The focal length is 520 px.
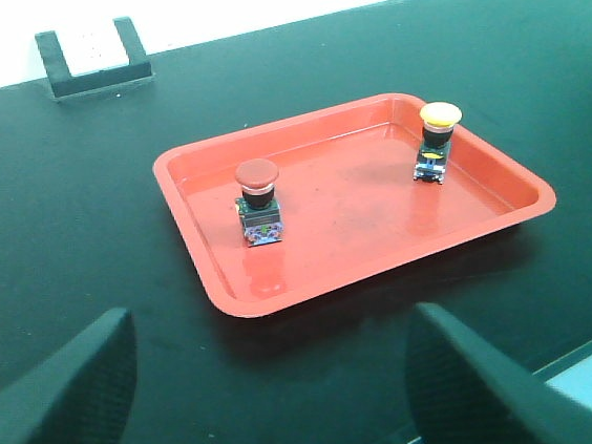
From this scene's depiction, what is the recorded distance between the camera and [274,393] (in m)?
0.371

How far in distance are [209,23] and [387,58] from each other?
0.315 meters

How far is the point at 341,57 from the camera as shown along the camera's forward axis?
82.4 centimetres

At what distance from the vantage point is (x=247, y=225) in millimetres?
467

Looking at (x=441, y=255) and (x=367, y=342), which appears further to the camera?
(x=441, y=255)

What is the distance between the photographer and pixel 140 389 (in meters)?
0.374

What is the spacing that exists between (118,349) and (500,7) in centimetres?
104.7

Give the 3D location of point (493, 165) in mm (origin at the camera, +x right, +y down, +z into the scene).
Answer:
(199, -57, 531)

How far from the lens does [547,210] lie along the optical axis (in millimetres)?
468

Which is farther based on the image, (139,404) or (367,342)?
(367,342)

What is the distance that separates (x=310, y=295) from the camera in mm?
397

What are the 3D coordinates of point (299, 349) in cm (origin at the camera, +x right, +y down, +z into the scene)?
(0.3, 9.7, 39.9)

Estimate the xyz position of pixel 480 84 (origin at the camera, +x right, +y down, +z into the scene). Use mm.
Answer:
(256, -192, 731)

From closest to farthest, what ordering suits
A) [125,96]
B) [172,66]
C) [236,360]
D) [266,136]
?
1. [236,360]
2. [266,136]
3. [125,96]
4. [172,66]

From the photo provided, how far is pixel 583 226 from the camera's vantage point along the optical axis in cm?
49.8

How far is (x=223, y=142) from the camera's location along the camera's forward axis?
22.74 inches

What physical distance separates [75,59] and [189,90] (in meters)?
0.177

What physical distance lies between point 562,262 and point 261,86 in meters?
0.470

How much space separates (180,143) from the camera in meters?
0.639

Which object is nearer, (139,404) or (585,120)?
(139,404)

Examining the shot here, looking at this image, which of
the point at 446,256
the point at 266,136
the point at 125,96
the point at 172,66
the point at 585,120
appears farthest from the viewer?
the point at 172,66

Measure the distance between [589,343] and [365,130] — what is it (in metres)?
0.344

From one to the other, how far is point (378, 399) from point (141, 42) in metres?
0.662
